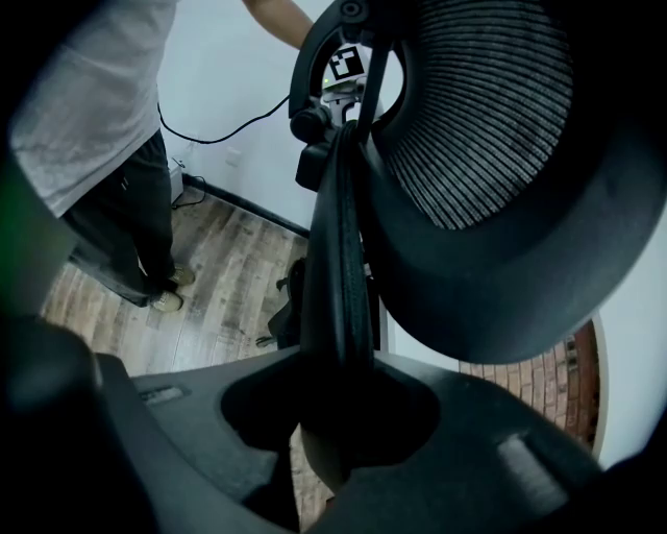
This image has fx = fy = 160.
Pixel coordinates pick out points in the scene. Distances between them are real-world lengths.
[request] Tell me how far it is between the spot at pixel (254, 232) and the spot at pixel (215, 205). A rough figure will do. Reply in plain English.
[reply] The direct distance between the spot at pixel (254, 232) and the spot at pixel (215, 205) works out to 15 inches.
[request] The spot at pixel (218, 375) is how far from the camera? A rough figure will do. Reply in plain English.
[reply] Judging by eye, the spot at pixel (218, 375) is 2 inches from the camera.
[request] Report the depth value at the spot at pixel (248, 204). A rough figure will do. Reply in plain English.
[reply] The distance from the camera to the spot at pixel (248, 204) is 44 inches.
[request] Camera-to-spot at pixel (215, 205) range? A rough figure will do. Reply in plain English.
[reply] In camera coordinates, the spot at pixel (215, 205) has a depth of 39 inches.
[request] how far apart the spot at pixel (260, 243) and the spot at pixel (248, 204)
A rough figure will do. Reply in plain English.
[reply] The spot at pixel (248, 204) lies at a distance from the spot at pixel (260, 243) of about 13 inches.
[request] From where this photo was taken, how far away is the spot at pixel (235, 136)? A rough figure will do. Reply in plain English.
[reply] The estimated depth of the spot at pixel (235, 136) from the camera is 26 inches.
